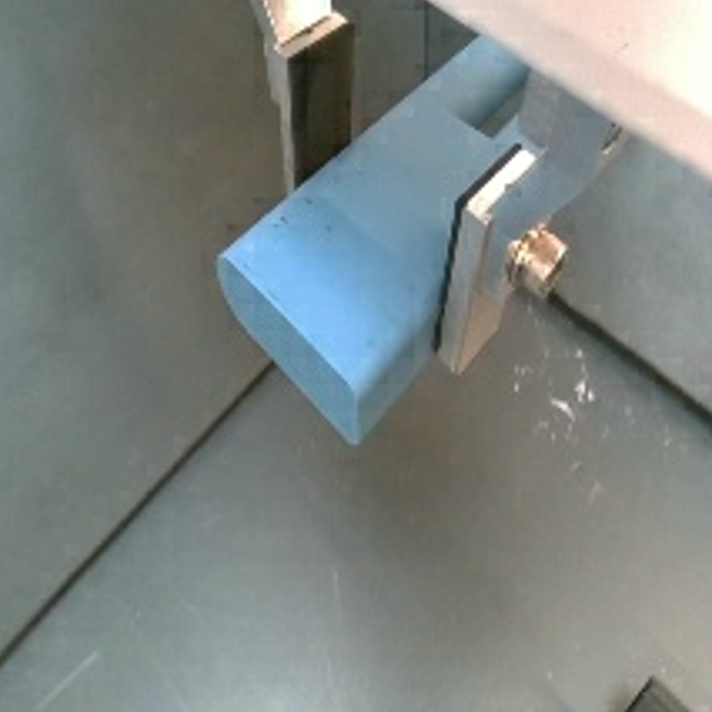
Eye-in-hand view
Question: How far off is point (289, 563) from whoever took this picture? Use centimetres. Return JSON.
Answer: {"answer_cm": 25.1}

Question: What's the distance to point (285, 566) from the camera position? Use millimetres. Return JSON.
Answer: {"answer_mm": 250}

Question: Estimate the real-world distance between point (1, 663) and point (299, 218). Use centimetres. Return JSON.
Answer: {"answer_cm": 21.7}

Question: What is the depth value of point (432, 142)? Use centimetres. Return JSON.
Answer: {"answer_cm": 16.2}

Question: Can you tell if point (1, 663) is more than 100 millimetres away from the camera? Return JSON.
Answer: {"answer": true}

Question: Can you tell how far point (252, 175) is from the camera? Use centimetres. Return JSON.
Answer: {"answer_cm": 28.0}

